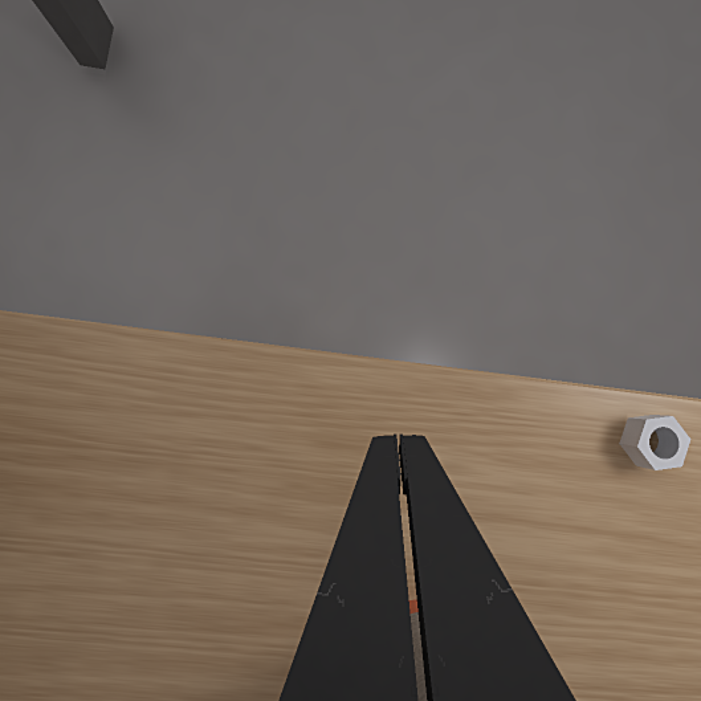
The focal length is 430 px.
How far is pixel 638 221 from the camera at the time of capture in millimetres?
1259

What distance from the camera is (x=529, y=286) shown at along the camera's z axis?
3.992 ft

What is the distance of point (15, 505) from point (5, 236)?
1.19 metres

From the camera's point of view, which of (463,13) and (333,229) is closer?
(333,229)

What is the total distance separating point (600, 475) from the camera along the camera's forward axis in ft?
0.93

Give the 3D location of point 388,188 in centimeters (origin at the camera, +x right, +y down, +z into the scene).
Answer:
(11.0, -46.2, 121.6)

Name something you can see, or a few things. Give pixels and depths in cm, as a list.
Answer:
- nut (665, 447): 28.0 cm

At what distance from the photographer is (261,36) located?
123.3 cm

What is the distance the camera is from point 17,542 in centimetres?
25.5

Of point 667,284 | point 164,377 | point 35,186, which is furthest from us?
point 667,284

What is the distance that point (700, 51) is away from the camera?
1330 mm

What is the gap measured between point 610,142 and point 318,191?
90.0 cm

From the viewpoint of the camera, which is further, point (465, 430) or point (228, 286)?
point (228, 286)

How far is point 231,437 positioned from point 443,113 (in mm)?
1285

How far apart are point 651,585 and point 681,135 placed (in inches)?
60.87

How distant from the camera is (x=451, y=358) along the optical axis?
46.51 inches

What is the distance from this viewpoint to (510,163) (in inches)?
49.17

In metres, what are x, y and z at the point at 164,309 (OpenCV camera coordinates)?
(-0.492, -0.109, 1.141)
